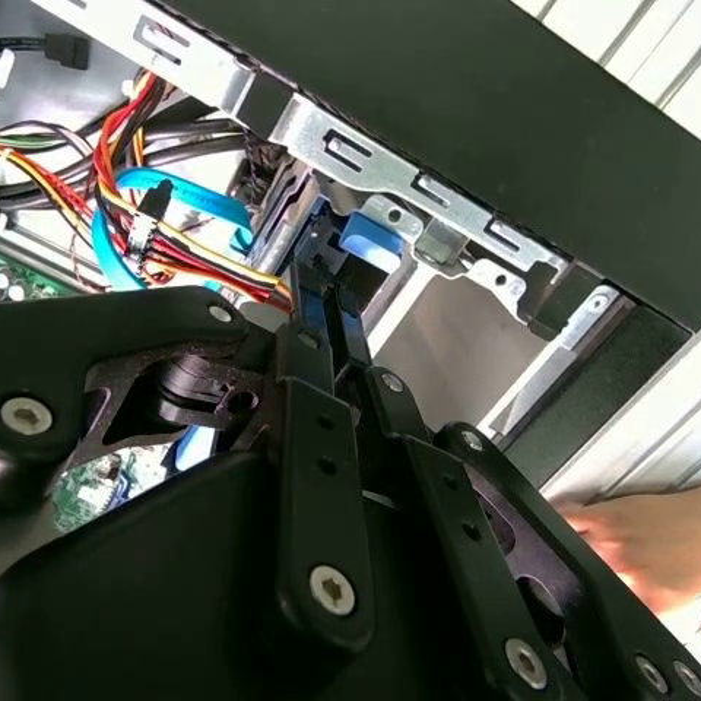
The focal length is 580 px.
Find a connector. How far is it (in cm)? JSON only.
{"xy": [67, 50], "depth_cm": 27.1}
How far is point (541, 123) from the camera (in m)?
0.128
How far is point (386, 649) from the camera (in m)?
0.070
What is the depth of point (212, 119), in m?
0.222
